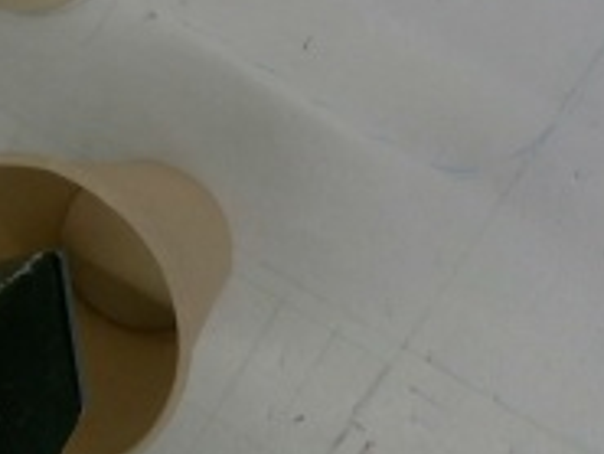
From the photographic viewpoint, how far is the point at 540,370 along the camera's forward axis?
21.6 centimetres

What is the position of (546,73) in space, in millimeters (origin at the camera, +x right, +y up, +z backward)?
(70, 44, -200)

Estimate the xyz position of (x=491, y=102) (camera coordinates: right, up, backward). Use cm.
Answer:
(5.5, 3.6, -20.4)

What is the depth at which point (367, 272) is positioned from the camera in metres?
0.217

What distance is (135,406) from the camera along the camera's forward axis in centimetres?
17.6

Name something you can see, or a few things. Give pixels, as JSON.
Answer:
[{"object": "cup", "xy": [128, 253]}]

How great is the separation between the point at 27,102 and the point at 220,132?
0.196 ft

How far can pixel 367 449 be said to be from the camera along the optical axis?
0.228 m

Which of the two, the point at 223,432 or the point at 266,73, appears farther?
the point at 223,432

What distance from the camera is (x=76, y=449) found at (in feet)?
0.540

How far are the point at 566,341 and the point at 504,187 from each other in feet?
0.170

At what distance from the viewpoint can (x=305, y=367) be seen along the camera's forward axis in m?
0.225

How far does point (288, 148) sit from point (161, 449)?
109 mm

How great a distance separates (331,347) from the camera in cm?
22.3

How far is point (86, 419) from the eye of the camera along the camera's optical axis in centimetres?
18.0

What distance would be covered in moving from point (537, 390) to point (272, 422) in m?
0.085

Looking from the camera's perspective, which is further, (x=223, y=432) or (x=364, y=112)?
(x=223, y=432)
